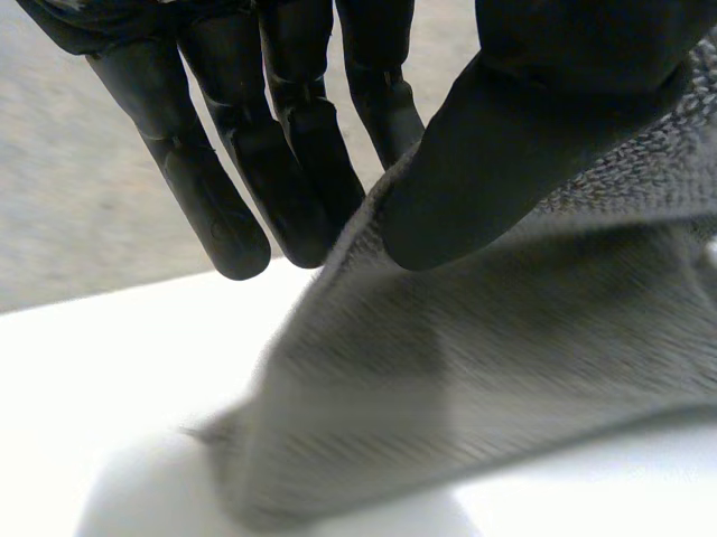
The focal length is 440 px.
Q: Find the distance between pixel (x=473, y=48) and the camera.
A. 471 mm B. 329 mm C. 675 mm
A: C
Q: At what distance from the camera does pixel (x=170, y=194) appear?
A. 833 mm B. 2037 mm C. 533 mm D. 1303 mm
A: C
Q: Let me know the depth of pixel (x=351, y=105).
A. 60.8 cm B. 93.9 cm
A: A
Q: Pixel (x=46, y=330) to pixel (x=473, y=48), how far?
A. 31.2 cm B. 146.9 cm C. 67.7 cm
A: C
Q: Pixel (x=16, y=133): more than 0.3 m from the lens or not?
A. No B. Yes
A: B
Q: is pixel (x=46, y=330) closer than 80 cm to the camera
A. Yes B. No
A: A
